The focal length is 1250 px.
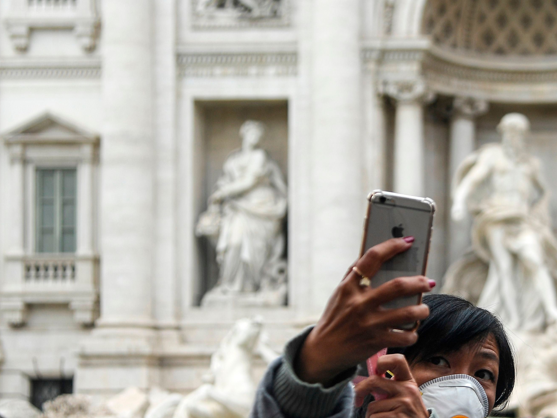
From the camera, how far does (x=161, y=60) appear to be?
19204mm

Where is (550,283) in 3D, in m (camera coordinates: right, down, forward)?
(3.97, 1.08, 17.97)

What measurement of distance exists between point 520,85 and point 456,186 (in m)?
2.25

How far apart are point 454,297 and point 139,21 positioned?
16.5 m

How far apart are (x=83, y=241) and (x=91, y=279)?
603mm

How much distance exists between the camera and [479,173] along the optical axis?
1824cm

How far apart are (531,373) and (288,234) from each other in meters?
4.36

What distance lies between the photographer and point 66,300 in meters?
19.3

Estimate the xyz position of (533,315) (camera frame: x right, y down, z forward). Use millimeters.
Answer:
(3763, 1564, 18141)

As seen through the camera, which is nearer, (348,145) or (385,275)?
(385,275)

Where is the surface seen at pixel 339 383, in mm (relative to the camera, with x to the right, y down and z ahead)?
(108, 313, 2226)

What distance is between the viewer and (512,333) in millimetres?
17604

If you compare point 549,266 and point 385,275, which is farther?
point 549,266

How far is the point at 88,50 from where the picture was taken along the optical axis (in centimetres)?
1958

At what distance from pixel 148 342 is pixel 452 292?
4721 millimetres

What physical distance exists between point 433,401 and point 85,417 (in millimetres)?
14510

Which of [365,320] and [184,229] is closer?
[365,320]

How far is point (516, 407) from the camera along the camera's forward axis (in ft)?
55.3

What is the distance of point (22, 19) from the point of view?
1967 centimetres

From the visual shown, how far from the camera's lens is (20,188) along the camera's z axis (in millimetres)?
19709

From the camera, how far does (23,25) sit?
64.6ft
